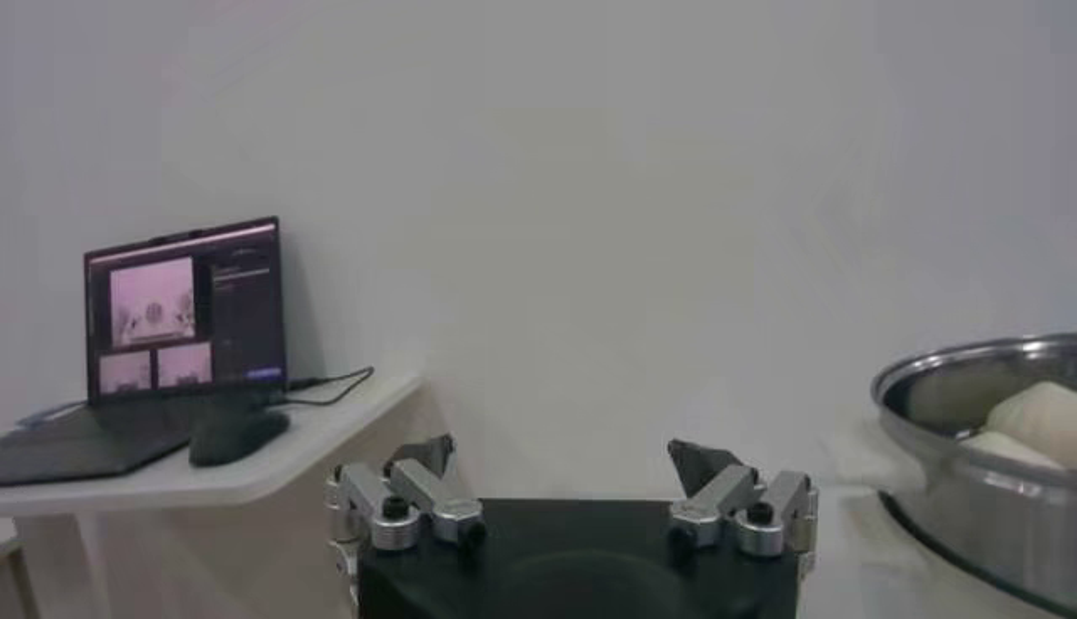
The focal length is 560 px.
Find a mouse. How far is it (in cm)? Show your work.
Pixel: (229, 438)
Edges: (235, 416), (241, 458)
Apparent size = sqrt((241 - 235)^2 + (458 - 416)^2) = 42 px
True size ≈ 4.3 cm
Distance = focal length * true size / apparent size = 560 * 4.3 / 42 = 57.3 cm
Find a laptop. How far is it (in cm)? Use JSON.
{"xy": [185, 306], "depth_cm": 81.1}
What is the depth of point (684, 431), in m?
0.727
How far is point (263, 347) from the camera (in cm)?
77.9
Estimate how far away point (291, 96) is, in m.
0.786
